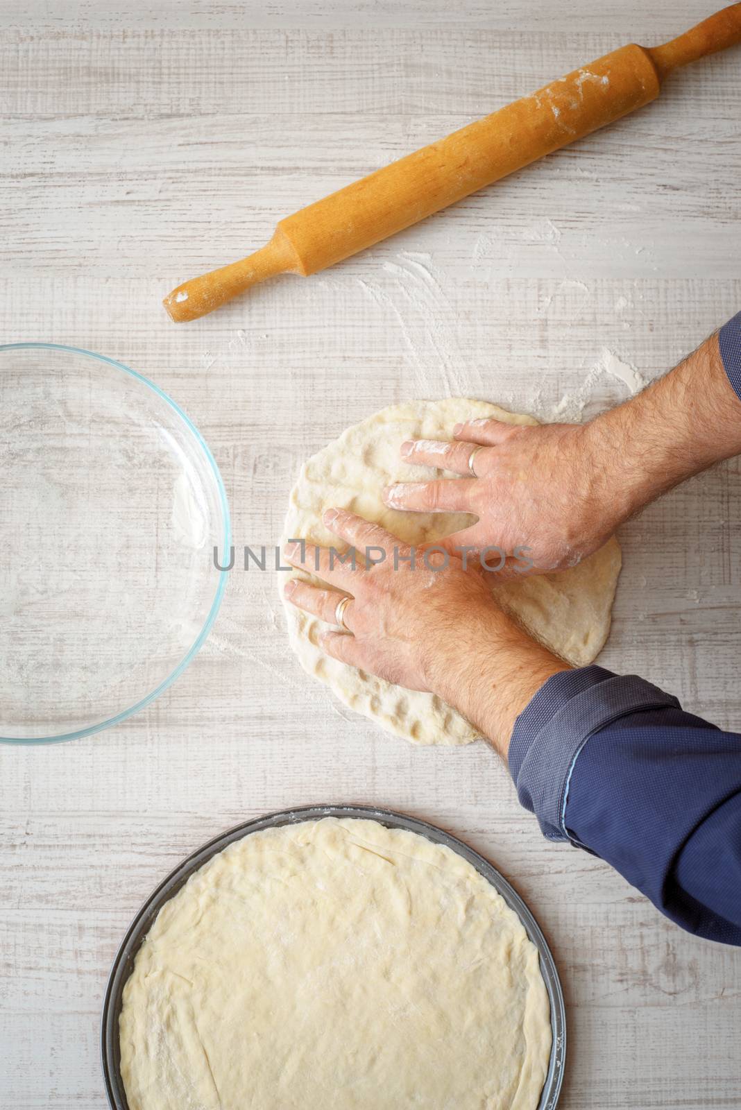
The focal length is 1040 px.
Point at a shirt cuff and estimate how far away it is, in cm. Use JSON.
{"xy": [568, 735], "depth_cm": 58.1}
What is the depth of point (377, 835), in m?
0.781
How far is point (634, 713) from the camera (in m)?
0.574
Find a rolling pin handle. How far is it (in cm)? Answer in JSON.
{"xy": [231, 280], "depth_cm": 78.0}
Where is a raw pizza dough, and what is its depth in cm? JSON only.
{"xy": [359, 491], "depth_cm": 78.4}
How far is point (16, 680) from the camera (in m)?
0.788
